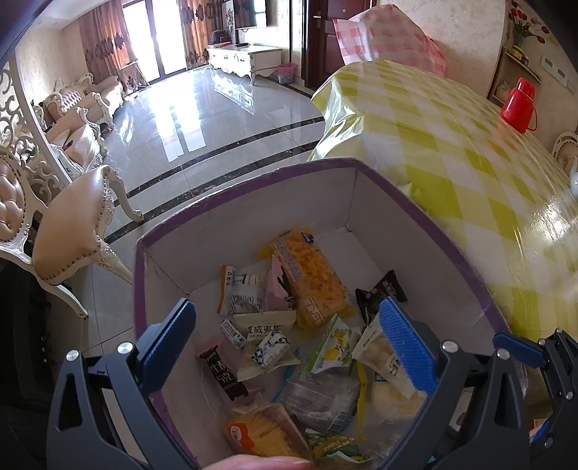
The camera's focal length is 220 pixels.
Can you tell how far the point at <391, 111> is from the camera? Approx. 27.8 centimeters
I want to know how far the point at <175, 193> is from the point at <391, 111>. Approx. 134.0 centimeters
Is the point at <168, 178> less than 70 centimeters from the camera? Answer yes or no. No
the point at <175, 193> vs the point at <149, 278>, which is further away The point at <175, 193>
